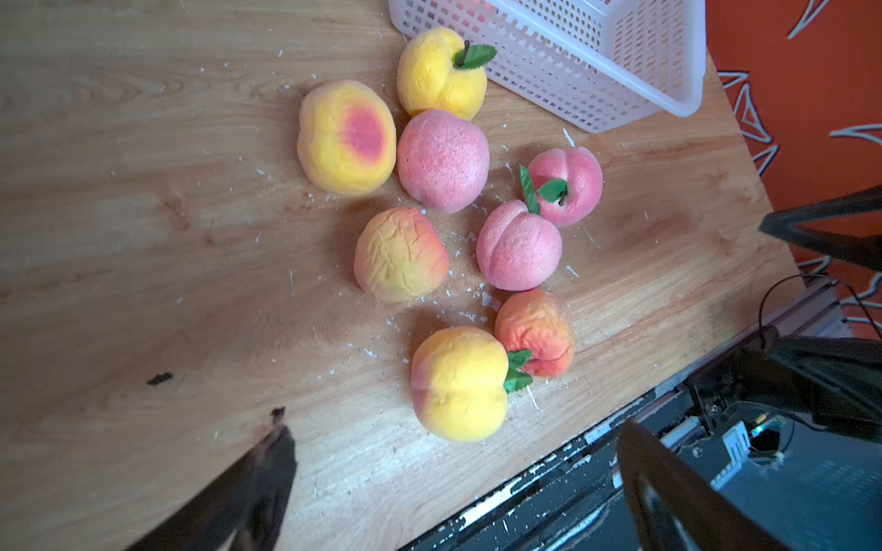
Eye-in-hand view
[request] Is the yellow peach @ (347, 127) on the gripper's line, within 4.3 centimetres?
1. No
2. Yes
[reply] 1. No
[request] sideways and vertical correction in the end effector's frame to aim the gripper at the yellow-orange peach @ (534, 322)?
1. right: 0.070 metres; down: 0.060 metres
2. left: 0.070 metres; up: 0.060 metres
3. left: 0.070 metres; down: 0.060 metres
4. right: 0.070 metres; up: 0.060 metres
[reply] 1. right: 0.070 metres; down: 0.060 metres
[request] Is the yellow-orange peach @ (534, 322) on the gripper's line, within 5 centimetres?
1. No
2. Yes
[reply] 1. No
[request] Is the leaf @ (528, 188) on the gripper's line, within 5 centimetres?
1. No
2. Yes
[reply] 1. No
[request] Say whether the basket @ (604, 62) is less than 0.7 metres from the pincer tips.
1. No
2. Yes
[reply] 2. Yes
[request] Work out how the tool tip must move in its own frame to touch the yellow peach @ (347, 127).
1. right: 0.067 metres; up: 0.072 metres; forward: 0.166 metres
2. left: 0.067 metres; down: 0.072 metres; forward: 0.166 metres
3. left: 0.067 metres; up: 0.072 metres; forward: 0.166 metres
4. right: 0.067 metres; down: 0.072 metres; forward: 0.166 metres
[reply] 3. left: 0.067 metres; up: 0.072 metres; forward: 0.166 metres
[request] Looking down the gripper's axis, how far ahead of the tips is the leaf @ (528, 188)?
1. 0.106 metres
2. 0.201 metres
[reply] 2. 0.201 metres
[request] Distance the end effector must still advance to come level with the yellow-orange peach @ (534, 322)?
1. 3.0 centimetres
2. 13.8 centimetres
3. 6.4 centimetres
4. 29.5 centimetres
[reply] 2. 13.8 centimetres
